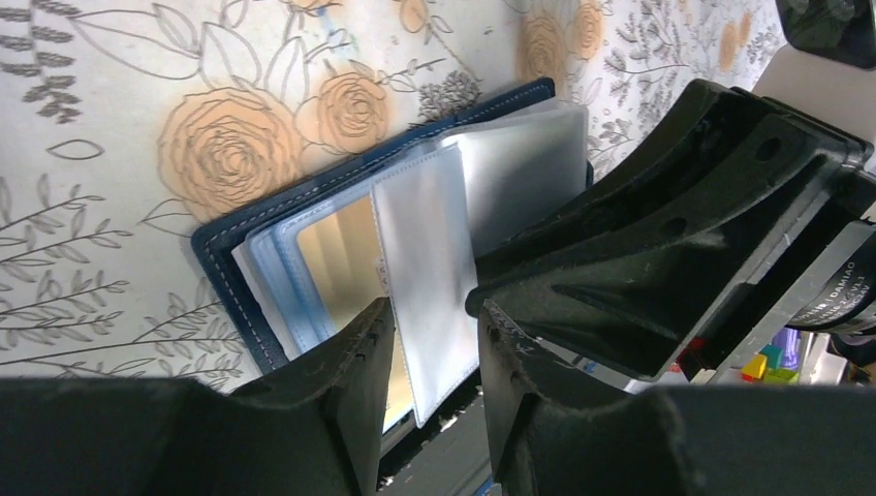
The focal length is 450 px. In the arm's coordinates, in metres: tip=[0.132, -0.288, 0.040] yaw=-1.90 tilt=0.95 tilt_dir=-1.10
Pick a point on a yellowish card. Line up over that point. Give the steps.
Yellowish card: pixel (339, 243)
Spot straight below the gripper: (400, 295)
Error right in the image ≈ -0.020 m
Error up in the image ≈ 0.022 m
Image right, in the arm's axes = (cos(yaw), sin(yaw)) = (cos(-1.90), sin(-1.90)) = (-0.323, -0.946)
Image up, in the arm's axes = (-sin(yaw), cos(yaw)) = (0.946, -0.323)
Move = error right × image right + error up × image up = -0.020 × (-0.323, -0.946) + 0.022 × (0.946, -0.323) = (0.027, 0.012) m
Goal = tip + move = (0.132, -0.288) + (0.027, 0.012) = (0.159, -0.276) m
Distance to move = √(0.027² + 0.012²) = 0.030 m
Lined up before the move (within 0.02 m)? 0.030 ≥ 0.02, so no
